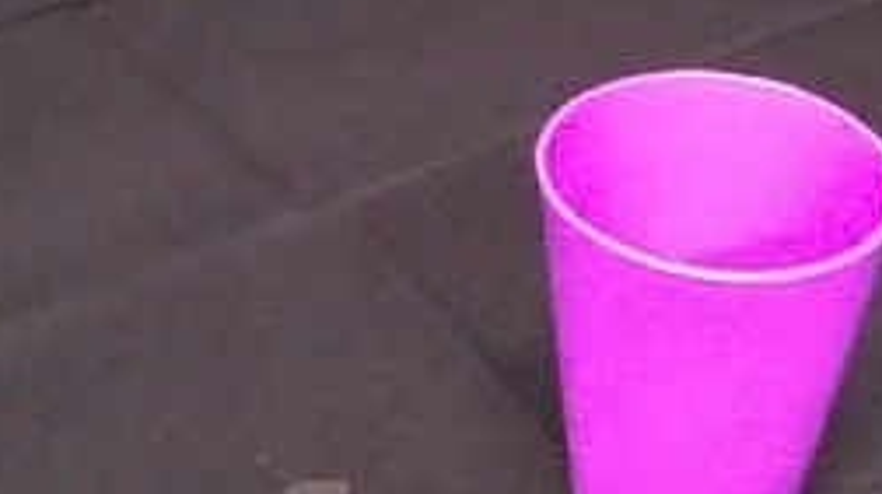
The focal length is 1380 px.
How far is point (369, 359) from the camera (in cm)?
31.4
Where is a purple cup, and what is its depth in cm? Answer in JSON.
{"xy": [726, 208], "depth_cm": 27.7}
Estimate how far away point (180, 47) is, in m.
0.429
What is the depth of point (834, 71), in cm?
43.2
